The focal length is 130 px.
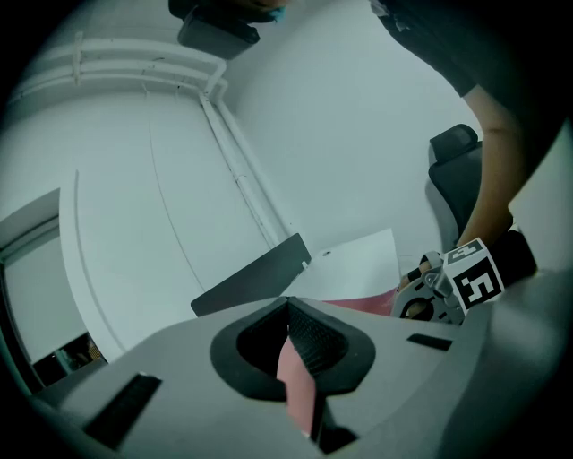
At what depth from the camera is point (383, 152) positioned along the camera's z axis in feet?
2.268

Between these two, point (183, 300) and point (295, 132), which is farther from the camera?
point (295, 132)

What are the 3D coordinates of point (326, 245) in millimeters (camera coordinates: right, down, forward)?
(303, 121, 1007)

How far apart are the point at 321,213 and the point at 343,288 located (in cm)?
58.3

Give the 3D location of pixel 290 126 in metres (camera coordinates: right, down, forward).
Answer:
(0.030, -0.806, 0.912)

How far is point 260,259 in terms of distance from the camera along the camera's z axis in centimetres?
67.0

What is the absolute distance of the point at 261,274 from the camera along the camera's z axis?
2.143 feet

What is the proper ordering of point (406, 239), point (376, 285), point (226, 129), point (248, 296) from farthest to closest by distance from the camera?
1. point (226, 129)
2. point (406, 239)
3. point (248, 296)
4. point (376, 285)

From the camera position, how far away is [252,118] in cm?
102.5

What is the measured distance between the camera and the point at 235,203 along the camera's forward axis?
87.0cm

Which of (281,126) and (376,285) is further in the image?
(281,126)

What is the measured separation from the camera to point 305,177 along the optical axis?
95.4cm

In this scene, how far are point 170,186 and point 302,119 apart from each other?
3.287 feet

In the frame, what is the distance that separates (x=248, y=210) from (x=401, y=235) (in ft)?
3.523

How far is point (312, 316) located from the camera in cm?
7.6

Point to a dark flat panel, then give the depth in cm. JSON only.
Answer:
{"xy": [254, 276], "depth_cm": 62.1}

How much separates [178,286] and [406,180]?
1396 millimetres

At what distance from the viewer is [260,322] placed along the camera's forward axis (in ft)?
0.236

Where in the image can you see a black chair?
[455, 165]
